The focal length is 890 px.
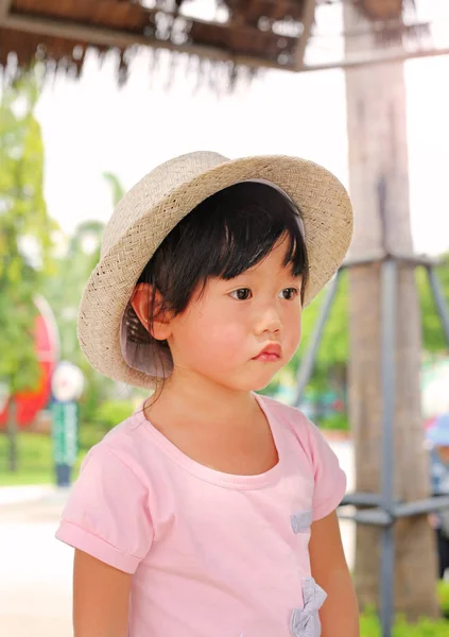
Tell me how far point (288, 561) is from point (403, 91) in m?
2.37

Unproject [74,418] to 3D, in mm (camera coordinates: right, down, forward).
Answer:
(-1515, 1015, 8977)

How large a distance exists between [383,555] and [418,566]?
57 centimetres

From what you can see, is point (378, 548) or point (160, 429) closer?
point (160, 429)

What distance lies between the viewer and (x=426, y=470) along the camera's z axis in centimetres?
308

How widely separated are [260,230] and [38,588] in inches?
152

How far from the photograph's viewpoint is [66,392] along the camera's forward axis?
884 cm

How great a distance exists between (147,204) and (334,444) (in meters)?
16.3

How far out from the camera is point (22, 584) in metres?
4.59

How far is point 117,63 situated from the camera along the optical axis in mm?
2525

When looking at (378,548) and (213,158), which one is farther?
(378,548)

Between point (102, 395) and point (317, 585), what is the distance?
46.6 feet

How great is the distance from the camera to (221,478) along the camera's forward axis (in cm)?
107

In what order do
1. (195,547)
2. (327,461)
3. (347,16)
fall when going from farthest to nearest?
1. (347,16)
2. (327,461)
3. (195,547)

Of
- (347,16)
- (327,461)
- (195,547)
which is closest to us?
(195,547)

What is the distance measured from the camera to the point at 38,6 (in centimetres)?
211

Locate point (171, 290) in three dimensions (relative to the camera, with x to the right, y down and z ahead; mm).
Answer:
(-65, -34, 1084)

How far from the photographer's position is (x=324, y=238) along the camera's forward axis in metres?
1.24

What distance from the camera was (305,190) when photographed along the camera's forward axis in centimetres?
118

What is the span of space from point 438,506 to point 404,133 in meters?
1.29

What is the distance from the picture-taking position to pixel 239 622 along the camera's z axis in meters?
1.04

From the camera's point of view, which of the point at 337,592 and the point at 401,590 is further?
the point at 401,590

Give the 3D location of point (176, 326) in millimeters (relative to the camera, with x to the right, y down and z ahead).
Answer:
(-60, 10, 1107)
